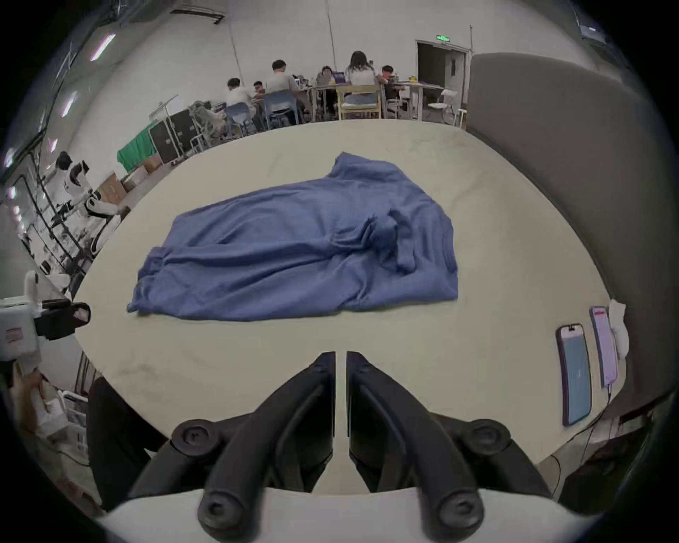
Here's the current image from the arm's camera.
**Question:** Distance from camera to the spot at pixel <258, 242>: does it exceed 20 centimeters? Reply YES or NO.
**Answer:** YES

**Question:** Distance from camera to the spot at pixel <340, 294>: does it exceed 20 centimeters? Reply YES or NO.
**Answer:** YES

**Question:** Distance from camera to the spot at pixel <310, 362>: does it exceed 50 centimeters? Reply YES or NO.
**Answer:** NO

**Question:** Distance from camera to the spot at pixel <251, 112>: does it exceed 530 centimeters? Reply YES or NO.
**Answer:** NO

